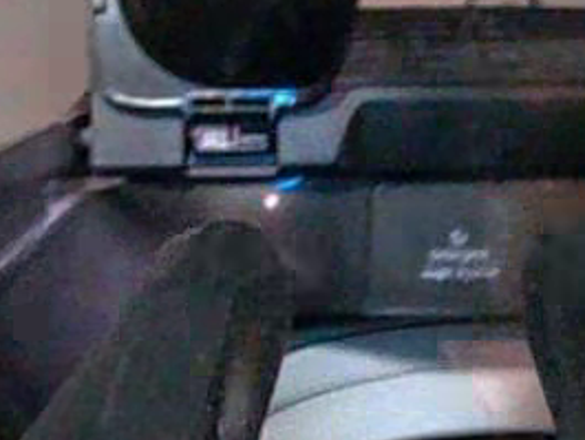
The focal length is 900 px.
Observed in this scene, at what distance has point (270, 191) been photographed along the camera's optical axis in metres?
0.476

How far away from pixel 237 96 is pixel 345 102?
2.24 inches

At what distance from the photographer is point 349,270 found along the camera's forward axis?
1.617 feet

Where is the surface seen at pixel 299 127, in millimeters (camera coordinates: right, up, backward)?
(4, 49, -471)

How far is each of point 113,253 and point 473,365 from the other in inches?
10.32

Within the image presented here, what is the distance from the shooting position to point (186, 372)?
7.0cm

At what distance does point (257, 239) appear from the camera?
0.093m

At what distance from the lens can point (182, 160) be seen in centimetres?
46.5

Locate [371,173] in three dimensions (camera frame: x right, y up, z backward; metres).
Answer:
(0.043, 0.025, -0.485)

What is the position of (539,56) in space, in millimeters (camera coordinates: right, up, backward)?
(140, 93, -499)

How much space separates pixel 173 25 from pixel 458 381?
27.2 centimetres

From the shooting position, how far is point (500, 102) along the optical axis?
476 millimetres

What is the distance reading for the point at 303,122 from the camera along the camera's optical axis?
0.470 meters

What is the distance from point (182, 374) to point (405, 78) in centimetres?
42.9

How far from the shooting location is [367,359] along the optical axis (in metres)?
0.524

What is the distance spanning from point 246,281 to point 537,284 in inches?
1.31

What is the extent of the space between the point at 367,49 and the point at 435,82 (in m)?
0.042

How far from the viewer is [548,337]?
0.093 meters
